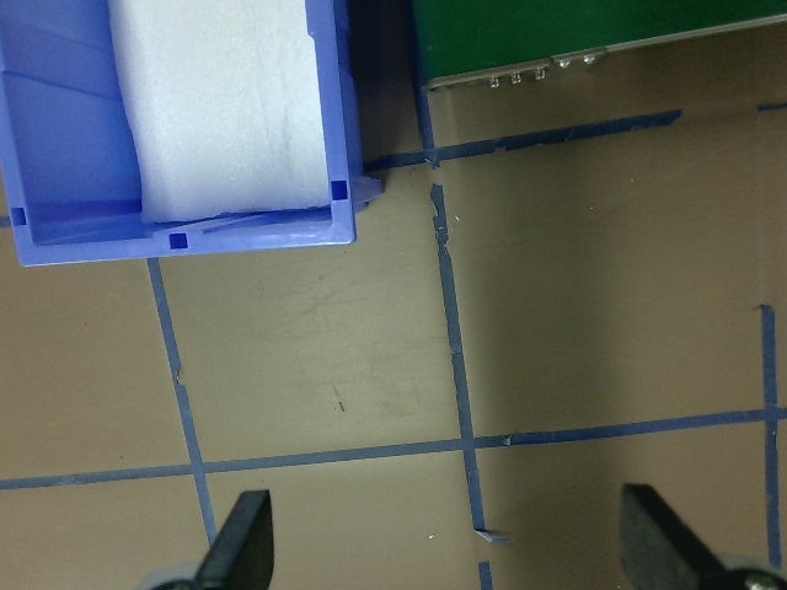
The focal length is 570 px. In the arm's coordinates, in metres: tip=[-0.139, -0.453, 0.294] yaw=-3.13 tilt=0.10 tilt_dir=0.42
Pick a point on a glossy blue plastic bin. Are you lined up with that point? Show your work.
Glossy blue plastic bin: at (67, 144)
Spot straight below the gripper: (447, 312)
Error right in the image ≈ -0.237 m
Error up in the image ≈ 0.127 m
Image right, in the arm's axes = (cos(yaw), sin(yaw)) = (cos(-3.13), sin(-3.13)) = (-1.000, -0.012)
Image up, in the arm's axes = (-sin(yaw), cos(yaw)) = (0.012, -1.000)
Move = error right × image right + error up × image up = -0.237 × (-1.000, -0.012) + 0.127 × (0.012, -1.000) = (0.239, -0.124) m
New position = tip + move = (-0.139, -0.453) + (0.239, -0.124) = (0.100, -0.577) m
Length of the move = √(0.239² + (-0.124)²) = 0.269 m
Lined up (within 0.02 m)? 0.269 ≥ 0.02, so no
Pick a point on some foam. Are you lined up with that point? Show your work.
Foam: at (219, 86)
Spot straight below the gripper: (447, 312)
Error right in the image ≈ -0.158 m
Error up in the image ≈ 0.170 m
Image right, in the arm's axes = (cos(yaw), sin(yaw)) = (cos(-3.13), sin(-3.13)) = (-1.000, -0.012)
Image up, in the arm's axes = (-sin(yaw), cos(yaw)) = (0.012, -1.000)
Move = error right × image right + error up × image up = -0.158 × (-1.000, -0.012) + 0.170 × (0.012, -1.000) = (0.160, -0.168) m
New position = tip + move = (-0.139, -0.453) + (0.160, -0.168) = (0.021, -0.621) m
Length of the move = √(0.160² + (-0.168)²) = 0.232 m
Lined up (within 0.02 m)? 0.232 ≥ 0.02, so no
